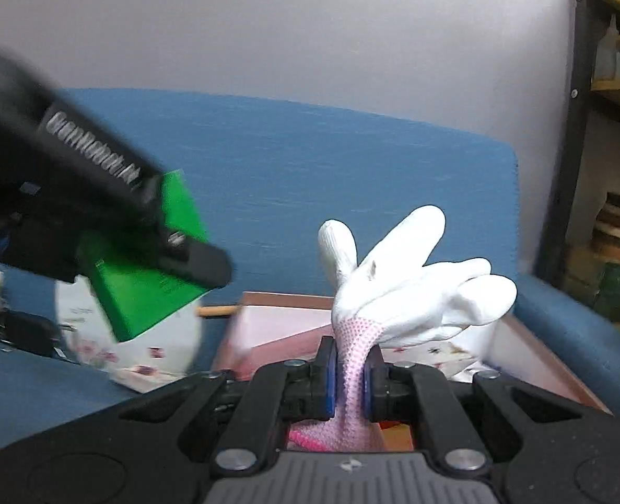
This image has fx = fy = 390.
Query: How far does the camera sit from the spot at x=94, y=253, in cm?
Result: 13.9 cm
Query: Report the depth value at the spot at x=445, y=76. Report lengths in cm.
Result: 50.4 cm
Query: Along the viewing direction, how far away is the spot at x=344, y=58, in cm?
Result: 49.7 cm
